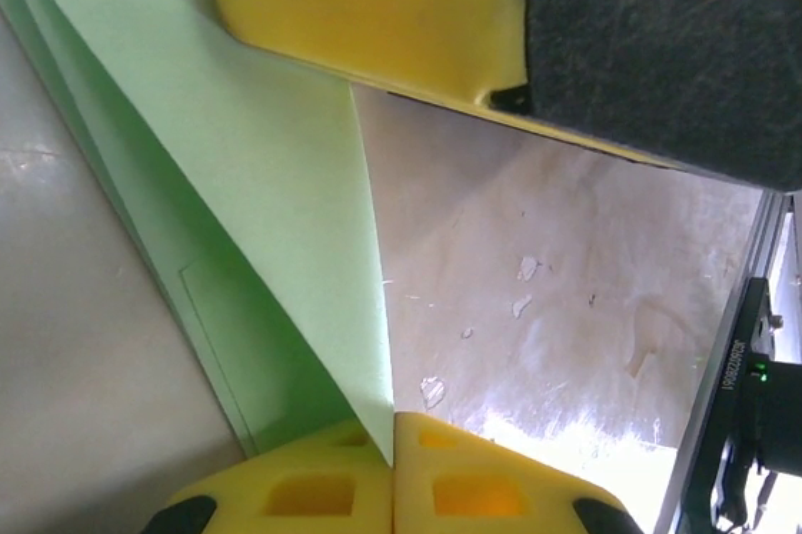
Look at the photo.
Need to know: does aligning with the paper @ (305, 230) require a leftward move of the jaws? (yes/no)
Yes

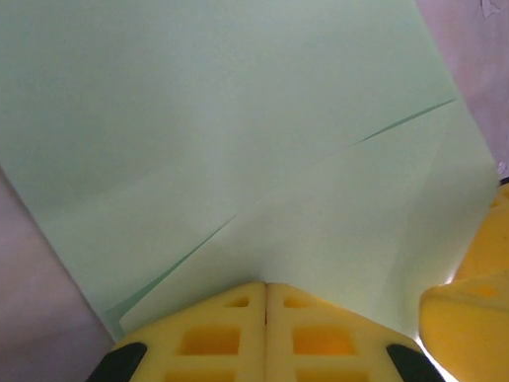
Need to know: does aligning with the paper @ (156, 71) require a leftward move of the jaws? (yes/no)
Yes

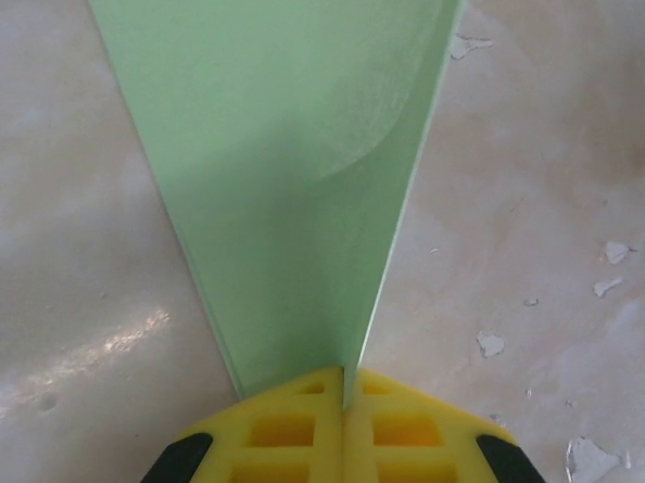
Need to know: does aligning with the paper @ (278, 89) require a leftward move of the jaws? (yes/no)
Yes

